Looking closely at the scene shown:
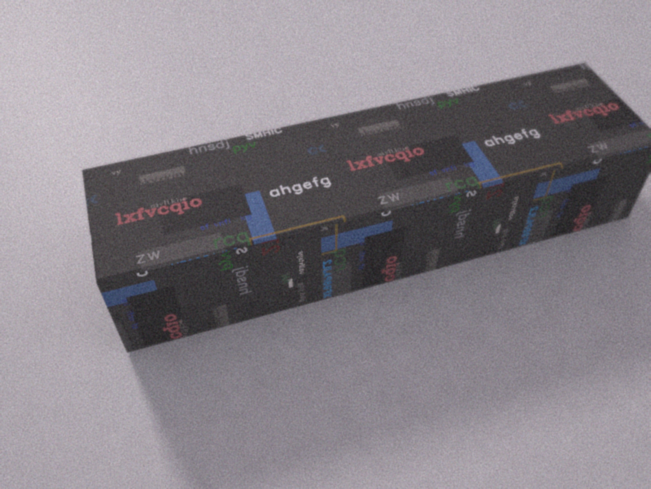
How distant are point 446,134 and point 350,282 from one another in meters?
0.057

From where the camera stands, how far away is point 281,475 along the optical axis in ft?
0.596

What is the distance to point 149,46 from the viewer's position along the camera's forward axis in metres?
0.316

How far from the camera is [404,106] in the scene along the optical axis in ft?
0.743

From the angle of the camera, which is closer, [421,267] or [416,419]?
[416,419]

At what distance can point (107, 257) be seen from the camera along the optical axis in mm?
184

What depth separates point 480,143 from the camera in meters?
0.214

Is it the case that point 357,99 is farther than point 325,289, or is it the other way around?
point 357,99

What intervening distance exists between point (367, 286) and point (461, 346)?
0.036 m

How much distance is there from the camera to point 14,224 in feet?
0.796

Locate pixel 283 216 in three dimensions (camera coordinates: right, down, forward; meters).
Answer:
(-0.012, -0.008, 0.194)

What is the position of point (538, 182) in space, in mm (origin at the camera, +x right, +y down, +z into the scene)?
(66, -19, 209)

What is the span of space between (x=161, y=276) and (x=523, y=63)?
203 mm

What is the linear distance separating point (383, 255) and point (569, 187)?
0.212 feet

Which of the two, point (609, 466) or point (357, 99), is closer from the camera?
point (609, 466)

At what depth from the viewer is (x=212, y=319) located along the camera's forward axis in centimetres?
20.7

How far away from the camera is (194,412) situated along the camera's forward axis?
7.64 inches
